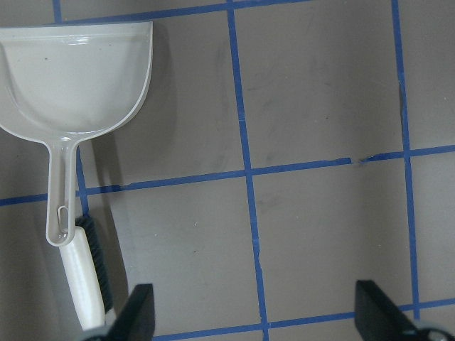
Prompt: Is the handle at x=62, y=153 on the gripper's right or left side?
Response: To center on the handle at x=62, y=153, the arm must translate left.

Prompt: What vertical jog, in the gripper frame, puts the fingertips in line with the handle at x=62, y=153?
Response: The up/down offset of the handle at x=62, y=153 from the tool axis, in the gripper's frame, is 5.4 centimeters up.

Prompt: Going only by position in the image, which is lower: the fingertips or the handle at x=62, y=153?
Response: The fingertips are lower in the image.

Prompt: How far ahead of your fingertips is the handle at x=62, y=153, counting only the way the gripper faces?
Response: Projected onto the approach axis, the distance from the fingertips to the handle at x=62, y=153 comes to 25.7 centimeters.

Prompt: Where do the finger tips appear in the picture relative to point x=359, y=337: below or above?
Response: In the picture, the finger tips are above point x=359, y=337.

